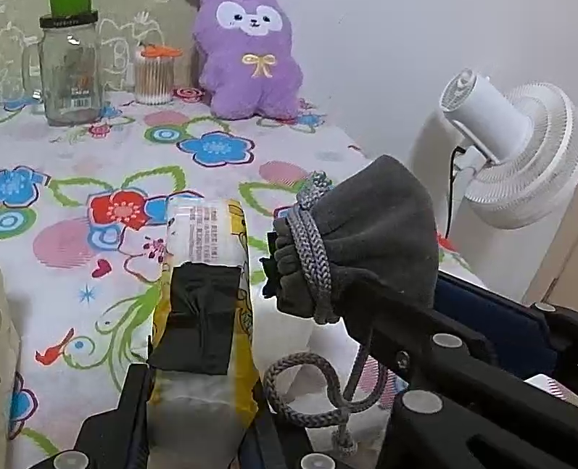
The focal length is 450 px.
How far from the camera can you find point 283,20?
582 millimetres

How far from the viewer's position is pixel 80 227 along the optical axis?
0.328 m

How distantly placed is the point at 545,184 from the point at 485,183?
0.128m

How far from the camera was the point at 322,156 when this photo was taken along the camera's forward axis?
502mm

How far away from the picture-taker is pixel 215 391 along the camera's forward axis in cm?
8.9

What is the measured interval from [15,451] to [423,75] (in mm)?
846

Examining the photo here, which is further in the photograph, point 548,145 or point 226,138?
point 548,145

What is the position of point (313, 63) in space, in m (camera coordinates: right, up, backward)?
(0.051, 0.286, -0.715)

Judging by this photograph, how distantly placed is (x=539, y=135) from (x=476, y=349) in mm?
723

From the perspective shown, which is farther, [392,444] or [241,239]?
[241,239]

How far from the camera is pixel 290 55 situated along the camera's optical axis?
0.585 metres

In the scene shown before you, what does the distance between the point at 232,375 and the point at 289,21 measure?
23.79 inches

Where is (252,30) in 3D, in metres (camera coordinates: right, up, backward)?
(-0.038, 0.268, -0.546)

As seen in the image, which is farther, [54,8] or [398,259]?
[54,8]

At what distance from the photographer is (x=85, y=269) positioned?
0.949 ft

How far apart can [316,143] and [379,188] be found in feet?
1.322

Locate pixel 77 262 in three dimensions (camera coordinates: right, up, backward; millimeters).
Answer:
(-150, -20, -293)

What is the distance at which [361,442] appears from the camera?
0.214 metres

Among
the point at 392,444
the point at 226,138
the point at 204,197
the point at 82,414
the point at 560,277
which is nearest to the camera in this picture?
the point at 392,444

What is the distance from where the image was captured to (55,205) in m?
0.350

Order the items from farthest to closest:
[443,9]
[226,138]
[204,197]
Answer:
[443,9] > [226,138] > [204,197]

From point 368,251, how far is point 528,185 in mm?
648

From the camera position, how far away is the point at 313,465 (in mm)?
77
